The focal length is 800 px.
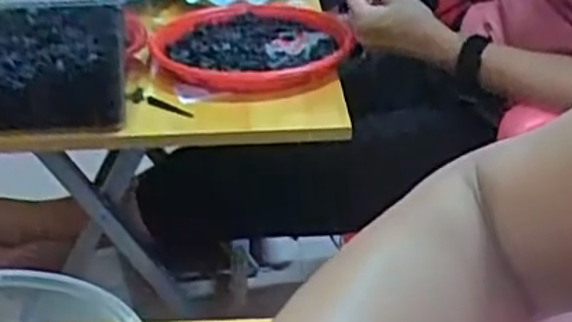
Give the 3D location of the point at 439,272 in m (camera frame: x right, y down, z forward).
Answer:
(0.063, 0.046, 0.325)

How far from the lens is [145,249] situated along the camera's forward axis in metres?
1.06

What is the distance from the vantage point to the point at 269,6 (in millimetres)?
1086

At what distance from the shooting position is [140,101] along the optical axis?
2.808 feet

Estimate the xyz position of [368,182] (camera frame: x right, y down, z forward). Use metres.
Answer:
(0.099, 0.026, 0.962)

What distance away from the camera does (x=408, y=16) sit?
846 mm

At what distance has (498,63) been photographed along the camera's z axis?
0.79 m

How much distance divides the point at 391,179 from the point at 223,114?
24.3cm

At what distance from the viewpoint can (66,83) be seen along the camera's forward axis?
0.76 meters

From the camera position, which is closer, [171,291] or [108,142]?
[108,142]

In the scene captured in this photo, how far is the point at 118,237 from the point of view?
3.409 ft

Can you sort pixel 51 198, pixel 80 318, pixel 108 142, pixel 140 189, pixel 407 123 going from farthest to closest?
pixel 51 198
pixel 140 189
pixel 407 123
pixel 108 142
pixel 80 318

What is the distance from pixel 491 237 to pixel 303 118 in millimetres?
562

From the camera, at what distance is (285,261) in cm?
138.9

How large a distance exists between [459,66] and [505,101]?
0.07 m

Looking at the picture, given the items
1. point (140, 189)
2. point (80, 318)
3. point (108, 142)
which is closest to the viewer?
point (80, 318)

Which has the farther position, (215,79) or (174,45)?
(174,45)

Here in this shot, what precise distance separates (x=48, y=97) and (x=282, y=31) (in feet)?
1.10

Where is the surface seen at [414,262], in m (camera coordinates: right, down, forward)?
(0.052, 0.041, 0.323)

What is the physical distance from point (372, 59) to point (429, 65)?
0.06 meters

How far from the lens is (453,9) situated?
1040 mm

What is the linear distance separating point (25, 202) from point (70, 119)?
40.3cm
